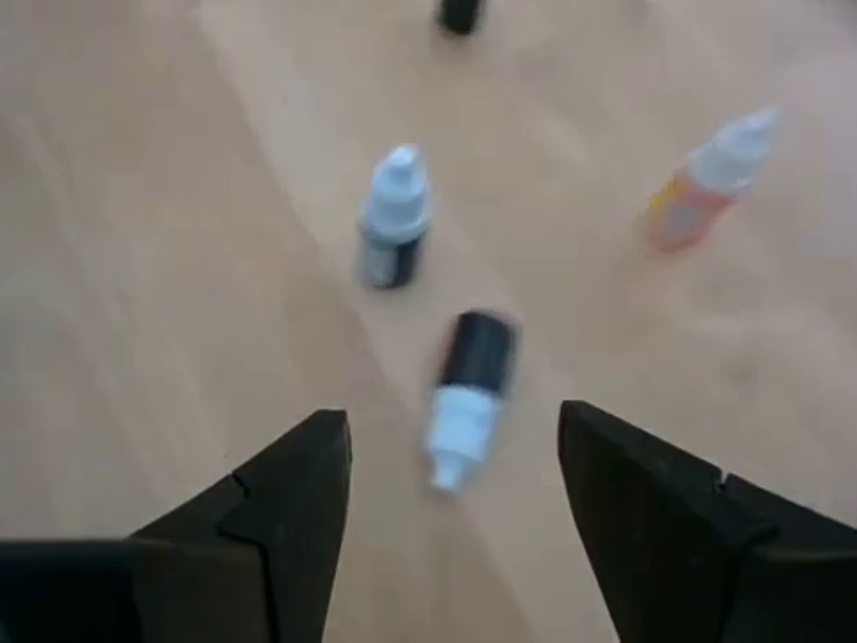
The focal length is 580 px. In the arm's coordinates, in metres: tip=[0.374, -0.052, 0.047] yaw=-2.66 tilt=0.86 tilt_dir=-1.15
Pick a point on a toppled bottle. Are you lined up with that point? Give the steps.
Toppled bottle: pixel (465, 397)
Going straight down, the gripper lands at: (432, 479)
Error right in the image: about 0.007 m
Error up in the image: about 0.019 m
Image right, in the arm's axes = (cos(yaw), sin(yaw)) = (cos(-2.66), sin(-2.66)) = (-0.886, -0.463)
Image up, in the arm's axes = (-sin(yaw), cos(yaw)) = (0.463, -0.886)
Move = error right * image right + error up * image up = 0.007 * (-0.886, -0.463) + 0.019 * (0.463, -0.886) = (0.003, -0.020) m
Target = tip + move = (0.374, -0.052) + (0.003, -0.020) = (0.377, -0.072) m
Length of the move = sqrt(0.003^2 + (-0.020)^2) = 0.02022 m
Lined up (within 0.02 m)? 0.02022 >= 0.02, so no
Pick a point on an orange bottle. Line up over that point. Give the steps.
Orange bottle: pixel (700, 179)
Going straight down, the gripper lands at: (432, 479)
Error right in the image: about 0.080 m
Error up in the image: about 0.087 m
Image right, in the arm's axes = (cos(yaw), sin(yaw)) = (cos(-2.66), sin(-2.66)) = (-0.886, -0.463)
Image up, in the arm's axes = (-sin(yaw), cos(yaw)) = (0.463, -0.886)
Move = error right * image right + error up * image up = 0.080 * (-0.886, -0.463) + 0.087 * (0.463, -0.886) = (-0.031, -0.114) m
Target = tip + move = (0.374, -0.052) + (-0.031, -0.114) = (0.343, -0.166) m
Length of the move = sqrt((-0.031)^2 + (-0.114)^2) = 0.118 m
Lined up already (within 0.02 m)? 0.118 >= 0.02, so no
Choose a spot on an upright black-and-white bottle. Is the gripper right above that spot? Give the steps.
Upright black-and-white bottle: pixel (397, 218)
Going straight down, the gripper lands at: (432, 479)
Error right in the image: about -0.011 m
Error up in the image: about 0.062 m
Image right, in the arm's axes = (cos(yaw), sin(yaw)) = (cos(-2.66), sin(-2.66)) = (-0.886, -0.463)
Image up, in the arm's axes = (-sin(yaw), cos(yaw)) = (0.463, -0.886)
Move = error right * image right + error up * image up = -0.011 * (-0.886, -0.463) + 0.062 * (0.463, -0.886) = (0.038, -0.050) m
Target = tip + move = (0.374, -0.052) + (0.038, -0.050) = (0.412, -0.102) m
Length of the move = sqrt(0.038^2 + (-0.050)^2) = 0.063 m
Lined up (within 0.02 m)? 0.063 >= 0.02, so no
